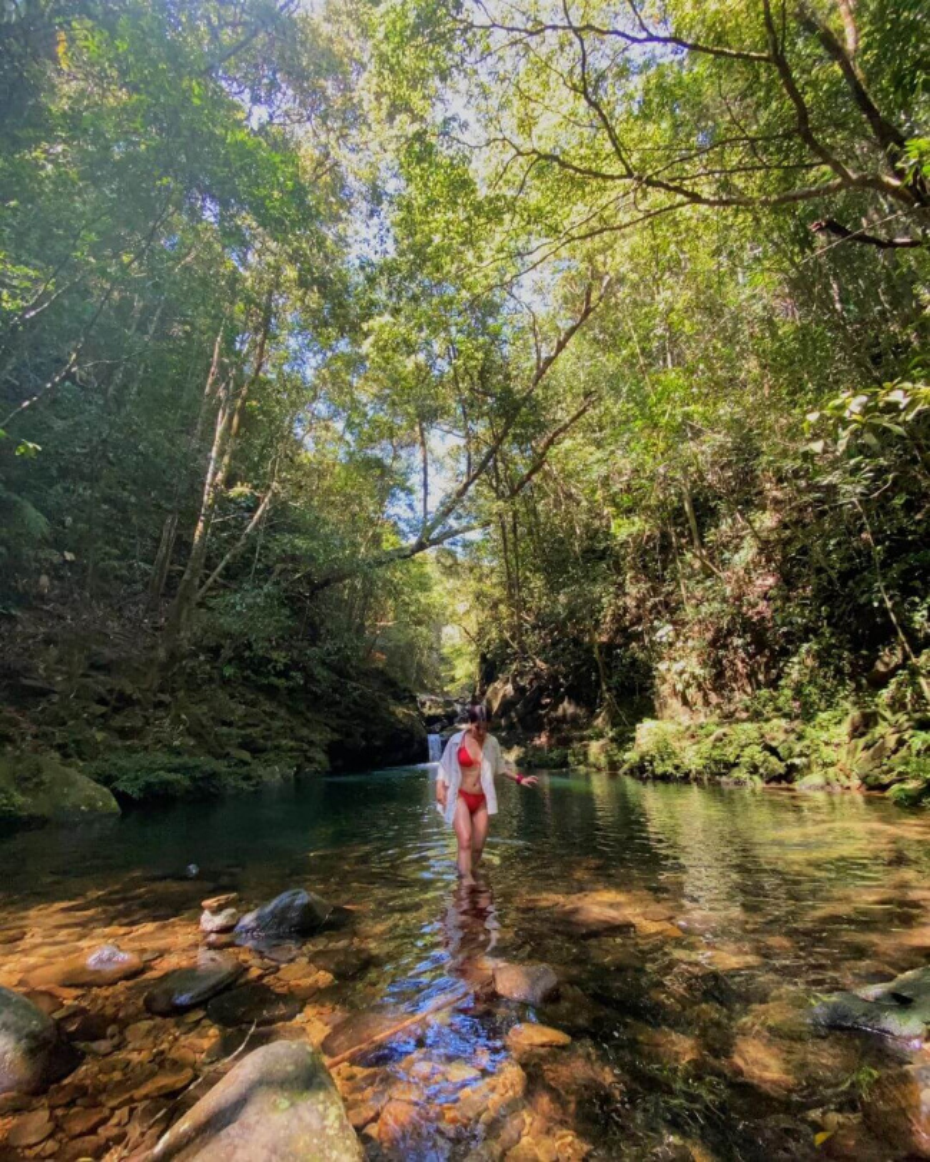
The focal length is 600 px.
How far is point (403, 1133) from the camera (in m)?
2.426
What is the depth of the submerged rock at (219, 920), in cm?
486.7
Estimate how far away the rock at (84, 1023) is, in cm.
336.4
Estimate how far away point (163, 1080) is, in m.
2.787
